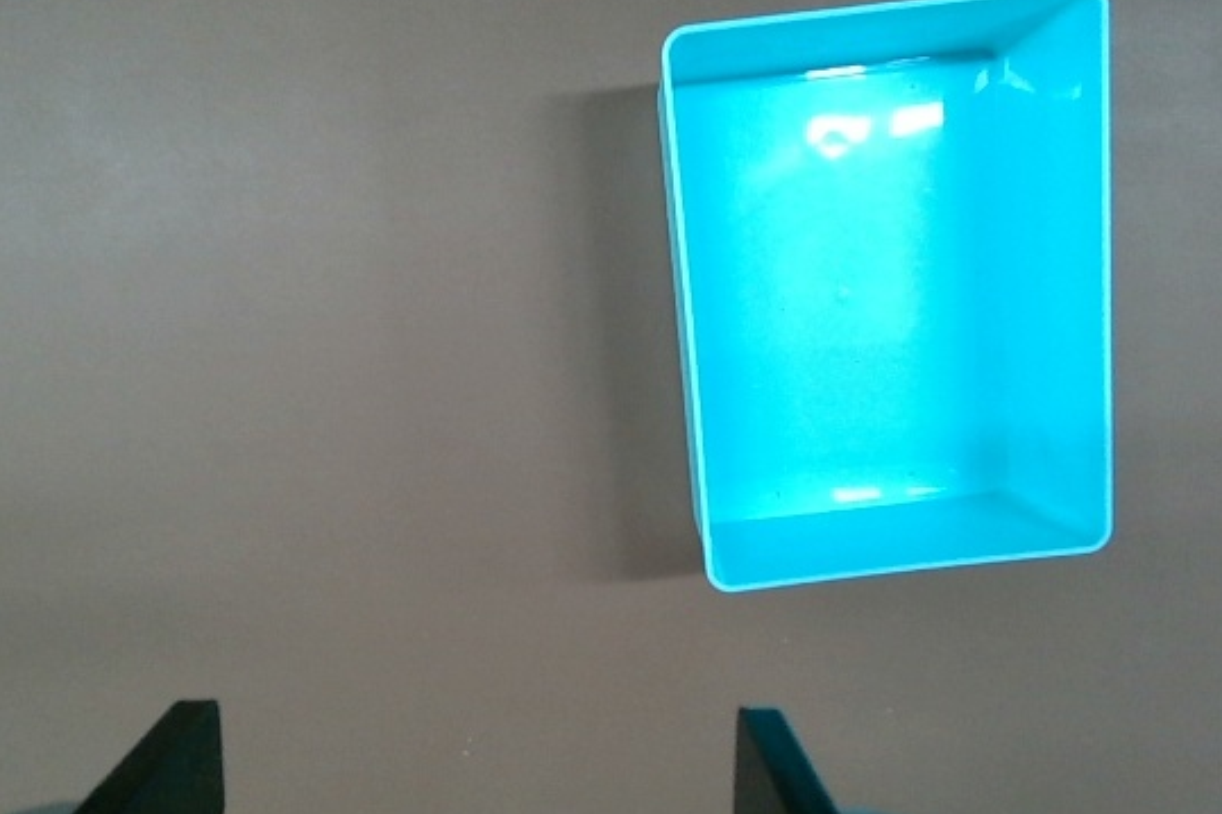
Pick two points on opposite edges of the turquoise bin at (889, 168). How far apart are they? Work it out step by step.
Physical span ≈ 31.9 cm
Edge pixels: (879, 5), (927, 566)
Apparent span = sqrt((927 - 879)^2 + (566 - 5)^2) = 563 px
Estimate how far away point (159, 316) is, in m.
0.593
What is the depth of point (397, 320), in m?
0.593
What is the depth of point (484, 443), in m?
0.607
